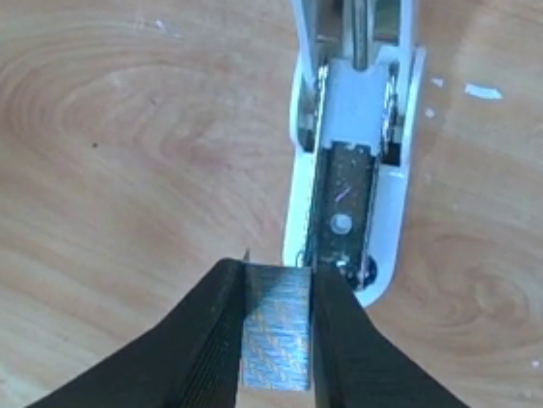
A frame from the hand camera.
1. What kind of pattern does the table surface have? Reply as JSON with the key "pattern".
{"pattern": "wood grain"}
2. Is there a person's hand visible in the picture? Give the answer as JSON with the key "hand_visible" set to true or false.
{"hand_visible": false}
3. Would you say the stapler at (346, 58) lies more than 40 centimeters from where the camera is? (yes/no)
no
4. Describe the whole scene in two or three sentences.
Two dark gripper fingers reach in from the bottom, with a small bluish, patterned block between their tips. Beyond them, a white stapler lies open on a light brown wooden surface. A few small white scraps are scattered nearby.
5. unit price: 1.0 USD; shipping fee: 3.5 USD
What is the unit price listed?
The unit price is 1.0 USD.
